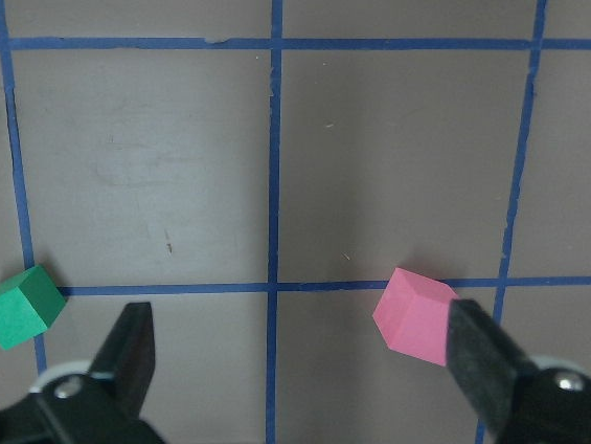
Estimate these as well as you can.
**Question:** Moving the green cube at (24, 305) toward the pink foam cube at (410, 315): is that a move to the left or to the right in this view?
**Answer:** Right

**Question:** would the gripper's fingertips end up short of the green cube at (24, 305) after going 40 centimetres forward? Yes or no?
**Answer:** No

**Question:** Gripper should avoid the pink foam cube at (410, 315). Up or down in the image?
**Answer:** Up

